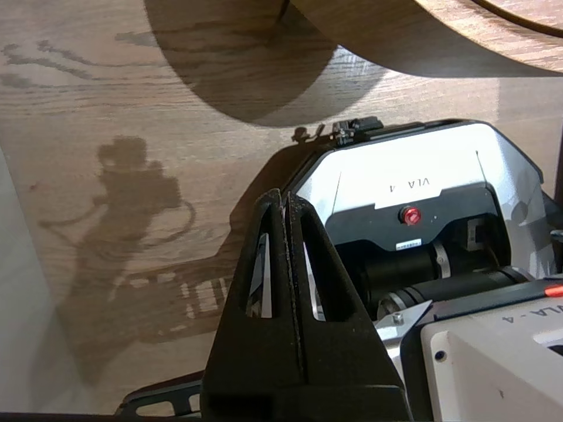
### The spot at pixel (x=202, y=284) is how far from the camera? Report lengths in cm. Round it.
It's roughly 91 centimeters from the lens.

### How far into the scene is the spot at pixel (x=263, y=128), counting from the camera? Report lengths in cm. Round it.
The camera is 84 centimeters from the spot at pixel (x=263, y=128).

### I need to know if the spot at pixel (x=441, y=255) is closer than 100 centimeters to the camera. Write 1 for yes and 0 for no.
1

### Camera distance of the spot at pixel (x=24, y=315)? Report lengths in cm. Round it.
76 centimeters.

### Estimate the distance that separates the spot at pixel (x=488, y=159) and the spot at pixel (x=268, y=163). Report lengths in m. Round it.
I'd say 0.43 meters.

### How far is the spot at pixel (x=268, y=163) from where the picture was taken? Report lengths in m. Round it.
Maybe 0.86 meters.

